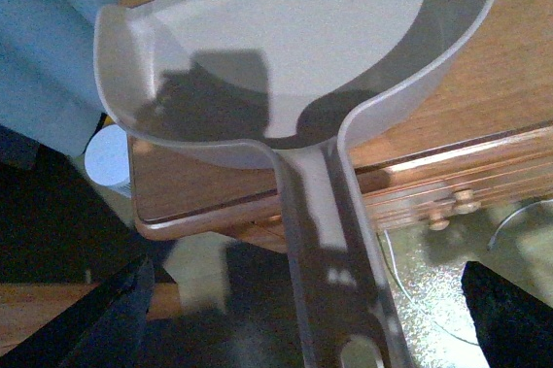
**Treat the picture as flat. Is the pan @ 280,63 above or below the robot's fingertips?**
above

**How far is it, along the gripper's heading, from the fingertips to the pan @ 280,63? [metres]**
0.177m

